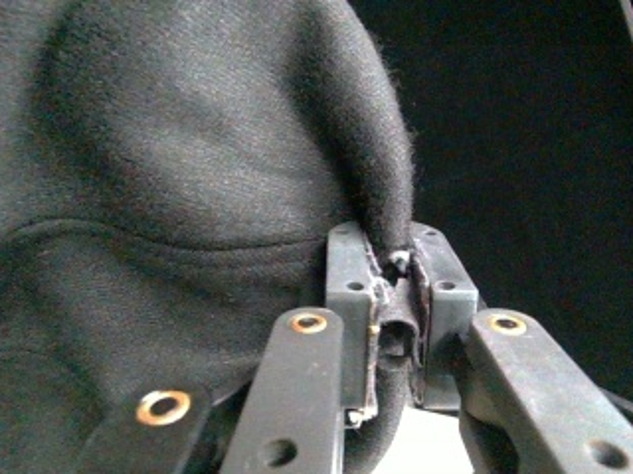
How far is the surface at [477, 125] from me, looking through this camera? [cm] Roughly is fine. 117
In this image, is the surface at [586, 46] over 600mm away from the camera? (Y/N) Y
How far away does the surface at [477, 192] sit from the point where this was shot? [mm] 1213
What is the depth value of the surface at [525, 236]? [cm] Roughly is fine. 116
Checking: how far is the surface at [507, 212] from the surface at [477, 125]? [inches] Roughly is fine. 10
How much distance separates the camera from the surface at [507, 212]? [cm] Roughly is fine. 118
